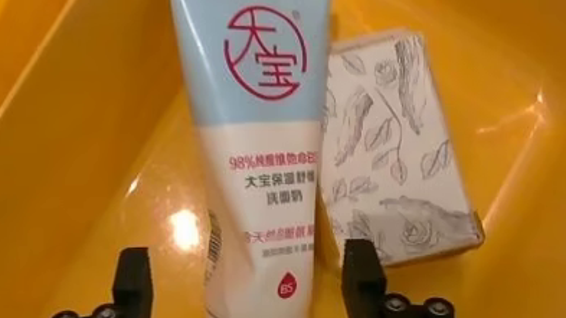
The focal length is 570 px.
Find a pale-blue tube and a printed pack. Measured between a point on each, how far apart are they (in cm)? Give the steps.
Pale-blue tube: pixel (261, 151), depth ≈ 19.8 cm
Printed pack: pixel (392, 146), depth ≈ 22.7 cm
Offset in the image plane ≈ 5.5 cm
Depth offset = 22.7 - 19.8 = 2.9 cm
Distance = √(offset in the image plane² + depth offset²) = √(5.5² + 2.9²) = 6.2 cm
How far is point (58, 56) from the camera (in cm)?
18.7
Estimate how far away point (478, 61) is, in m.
0.278
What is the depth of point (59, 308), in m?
0.277
